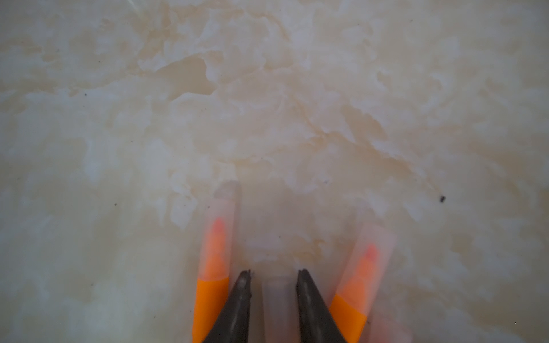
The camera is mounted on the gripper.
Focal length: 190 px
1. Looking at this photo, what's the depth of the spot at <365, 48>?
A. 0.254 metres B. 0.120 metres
B
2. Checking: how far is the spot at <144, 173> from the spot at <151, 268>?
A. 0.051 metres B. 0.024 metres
A
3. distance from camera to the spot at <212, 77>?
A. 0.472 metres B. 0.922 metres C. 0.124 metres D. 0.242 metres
C
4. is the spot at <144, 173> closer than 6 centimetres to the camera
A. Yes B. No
B
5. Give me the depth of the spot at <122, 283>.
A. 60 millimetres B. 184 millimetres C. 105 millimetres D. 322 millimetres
C
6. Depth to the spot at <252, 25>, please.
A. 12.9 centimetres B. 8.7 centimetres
A
